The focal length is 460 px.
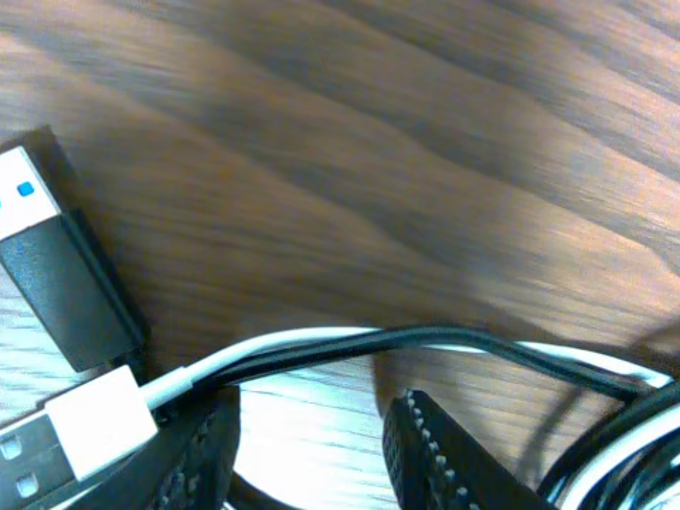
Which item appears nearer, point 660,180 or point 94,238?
point 94,238

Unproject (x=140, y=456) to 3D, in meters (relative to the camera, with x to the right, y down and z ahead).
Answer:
(-0.028, 0.029, 0.063)

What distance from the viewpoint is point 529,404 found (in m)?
0.110

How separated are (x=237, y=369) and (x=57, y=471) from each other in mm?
36

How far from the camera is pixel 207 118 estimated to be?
0.081 metres

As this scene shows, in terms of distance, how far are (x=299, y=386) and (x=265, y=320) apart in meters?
0.017

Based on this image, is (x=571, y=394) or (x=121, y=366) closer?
(x=121, y=366)

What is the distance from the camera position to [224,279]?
89 mm

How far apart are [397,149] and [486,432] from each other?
0.069 m

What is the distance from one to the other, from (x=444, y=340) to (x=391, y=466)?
28 millimetres

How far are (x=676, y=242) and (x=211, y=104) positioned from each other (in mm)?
105

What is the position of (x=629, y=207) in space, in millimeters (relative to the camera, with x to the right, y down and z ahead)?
(62, -10, 103)

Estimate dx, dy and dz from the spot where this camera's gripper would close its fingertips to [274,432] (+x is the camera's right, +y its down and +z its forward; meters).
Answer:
(-0.007, 0.005, 0.005)

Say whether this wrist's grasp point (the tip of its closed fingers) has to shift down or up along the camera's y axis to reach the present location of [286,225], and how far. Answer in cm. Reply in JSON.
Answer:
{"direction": "up", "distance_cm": 3.9}

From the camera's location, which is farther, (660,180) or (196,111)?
(660,180)

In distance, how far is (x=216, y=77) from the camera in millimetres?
80

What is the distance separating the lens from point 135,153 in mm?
80

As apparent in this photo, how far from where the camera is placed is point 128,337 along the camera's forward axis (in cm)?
8.3

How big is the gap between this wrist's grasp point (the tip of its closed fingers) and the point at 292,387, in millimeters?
7

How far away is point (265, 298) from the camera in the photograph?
9.1cm

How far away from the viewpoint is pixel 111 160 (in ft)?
0.261

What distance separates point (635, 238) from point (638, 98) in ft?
0.098

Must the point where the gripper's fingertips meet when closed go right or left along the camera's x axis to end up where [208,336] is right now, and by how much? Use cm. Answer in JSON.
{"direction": "left", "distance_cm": 1.9}

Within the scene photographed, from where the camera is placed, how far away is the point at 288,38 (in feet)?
0.265

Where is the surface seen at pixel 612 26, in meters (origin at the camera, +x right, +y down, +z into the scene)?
(0.053, -0.044, 0.092)
